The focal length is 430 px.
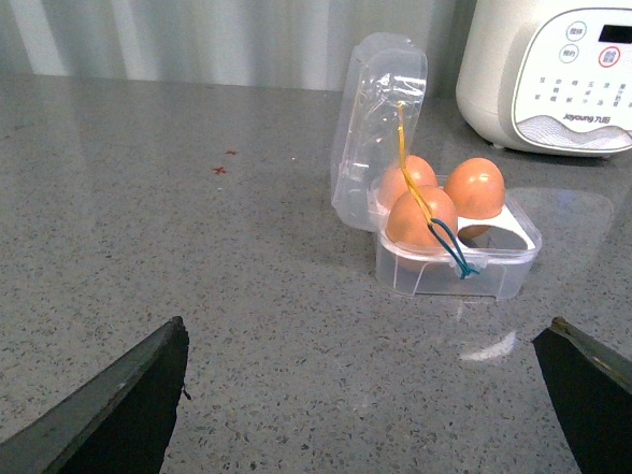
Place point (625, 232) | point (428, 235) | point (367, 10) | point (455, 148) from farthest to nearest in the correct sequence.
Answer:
point (367, 10)
point (455, 148)
point (625, 232)
point (428, 235)

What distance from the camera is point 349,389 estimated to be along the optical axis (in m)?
0.20

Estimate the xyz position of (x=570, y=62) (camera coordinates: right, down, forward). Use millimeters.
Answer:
(238, -163, 397)

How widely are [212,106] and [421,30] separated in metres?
0.34

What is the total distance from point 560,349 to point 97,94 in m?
0.69

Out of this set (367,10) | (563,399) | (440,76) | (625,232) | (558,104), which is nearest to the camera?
(563,399)

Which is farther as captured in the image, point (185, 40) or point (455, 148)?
point (185, 40)

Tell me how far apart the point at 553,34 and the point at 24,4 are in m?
0.73

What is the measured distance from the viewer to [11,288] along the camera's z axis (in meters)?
0.25

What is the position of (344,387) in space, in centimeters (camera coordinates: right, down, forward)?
(1.3, 7.1, 20.0)

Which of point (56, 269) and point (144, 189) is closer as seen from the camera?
point (56, 269)

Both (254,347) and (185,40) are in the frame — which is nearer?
(254,347)

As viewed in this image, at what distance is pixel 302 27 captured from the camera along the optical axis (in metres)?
0.66

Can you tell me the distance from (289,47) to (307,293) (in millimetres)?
528

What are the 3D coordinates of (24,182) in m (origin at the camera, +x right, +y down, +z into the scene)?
(-0.251, -0.047, 0.370)

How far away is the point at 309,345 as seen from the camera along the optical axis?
0.22 meters

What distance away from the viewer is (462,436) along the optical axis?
18.0 centimetres

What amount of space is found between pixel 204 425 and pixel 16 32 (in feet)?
2.49

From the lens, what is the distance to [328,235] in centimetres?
31.3

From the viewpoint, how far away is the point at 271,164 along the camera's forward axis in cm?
42.2

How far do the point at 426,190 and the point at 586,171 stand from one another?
30.2 cm

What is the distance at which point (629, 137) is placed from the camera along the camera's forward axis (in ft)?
1.39

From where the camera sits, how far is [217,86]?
69.3 cm
